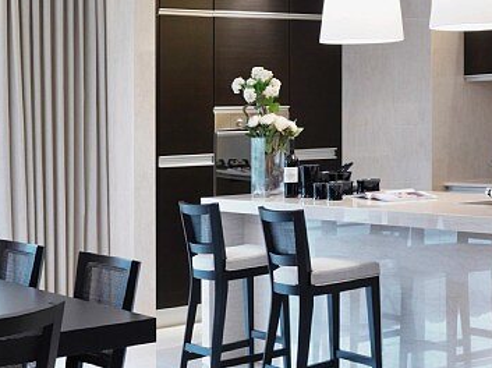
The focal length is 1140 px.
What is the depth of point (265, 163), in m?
5.953
